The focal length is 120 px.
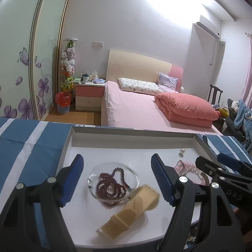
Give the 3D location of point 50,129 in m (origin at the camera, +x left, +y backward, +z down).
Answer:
(0.182, -0.246, 0.008)

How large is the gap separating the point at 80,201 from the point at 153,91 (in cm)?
173.4

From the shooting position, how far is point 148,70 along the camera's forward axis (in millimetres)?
1916

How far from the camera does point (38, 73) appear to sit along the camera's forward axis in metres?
1.067

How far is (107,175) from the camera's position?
0.579ft

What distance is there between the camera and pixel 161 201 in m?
0.156

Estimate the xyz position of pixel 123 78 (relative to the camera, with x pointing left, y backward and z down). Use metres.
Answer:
(0.042, -1.865, -0.787)

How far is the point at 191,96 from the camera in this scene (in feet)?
4.091

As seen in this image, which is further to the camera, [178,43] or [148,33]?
[178,43]

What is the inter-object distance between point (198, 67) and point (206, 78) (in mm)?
399

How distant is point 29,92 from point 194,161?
1.515 m

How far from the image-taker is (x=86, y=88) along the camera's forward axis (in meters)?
1.650

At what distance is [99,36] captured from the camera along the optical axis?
4.981 feet

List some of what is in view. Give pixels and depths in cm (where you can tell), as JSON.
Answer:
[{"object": "yellow strap", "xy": [129, 213], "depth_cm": 9.1}, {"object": "dark red bead string", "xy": [112, 184]}]

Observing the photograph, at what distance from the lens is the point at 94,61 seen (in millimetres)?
1743

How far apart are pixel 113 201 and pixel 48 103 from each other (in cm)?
187.3

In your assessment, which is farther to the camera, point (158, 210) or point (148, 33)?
point (148, 33)

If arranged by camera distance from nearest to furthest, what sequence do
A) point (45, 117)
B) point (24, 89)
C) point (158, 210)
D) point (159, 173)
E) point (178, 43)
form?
point (159, 173)
point (158, 210)
point (24, 89)
point (45, 117)
point (178, 43)
